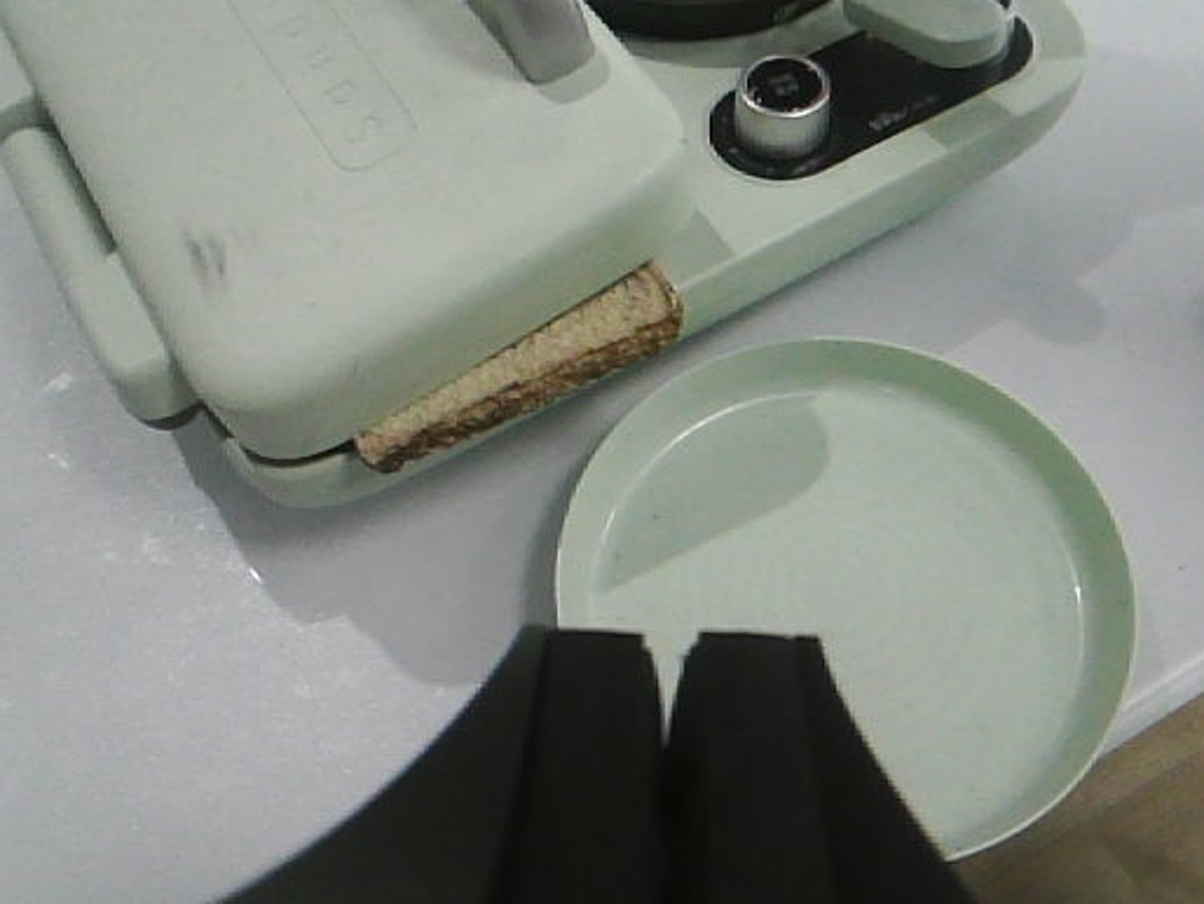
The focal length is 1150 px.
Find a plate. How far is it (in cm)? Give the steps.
Pixel: (851, 492)
Edge pixels: (624, 421), (1116, 706)
Apparent size = sqrt((1116 - 624)^2 + (706 - 421)^2) = 569 px
Real size: about 18.1 cm
Distance = focal length * real size / apparent size = 1150 * 18.1 / 569 = 36.6 cm
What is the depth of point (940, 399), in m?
0.412
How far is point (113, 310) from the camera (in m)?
0.343
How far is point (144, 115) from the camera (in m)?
0.361
